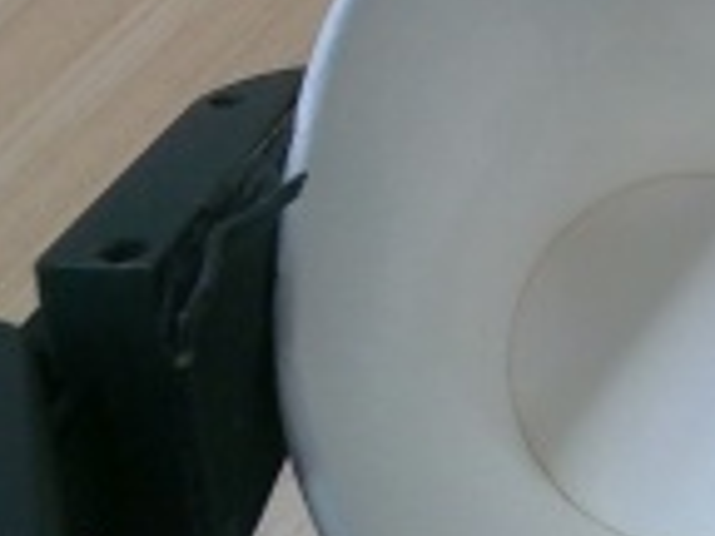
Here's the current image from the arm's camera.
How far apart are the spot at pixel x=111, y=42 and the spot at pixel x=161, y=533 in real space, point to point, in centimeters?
15.4 centimeters.

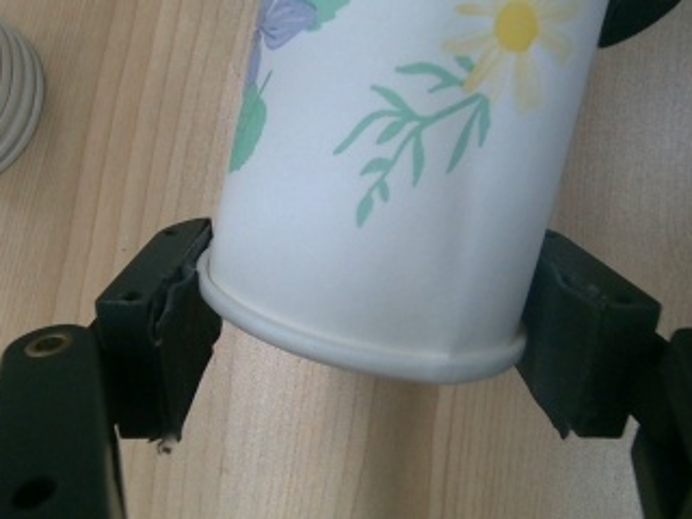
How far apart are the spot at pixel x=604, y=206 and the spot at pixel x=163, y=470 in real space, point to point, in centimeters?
16.3 centimeters.

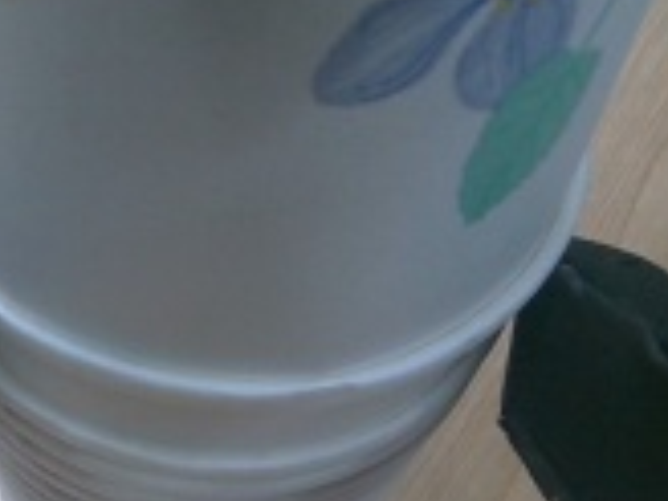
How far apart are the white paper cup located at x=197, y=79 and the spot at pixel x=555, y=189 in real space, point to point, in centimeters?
3.5 centimeters.

